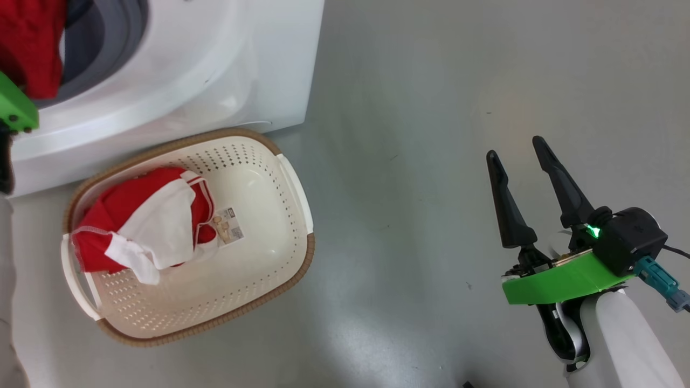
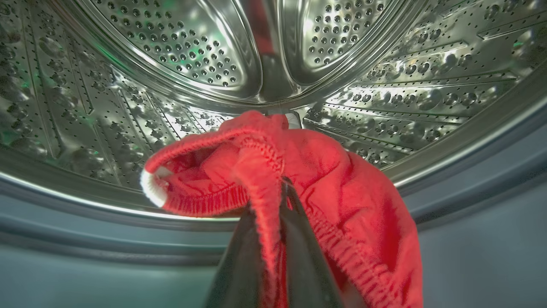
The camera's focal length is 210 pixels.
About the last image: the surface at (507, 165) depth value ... 176 mm
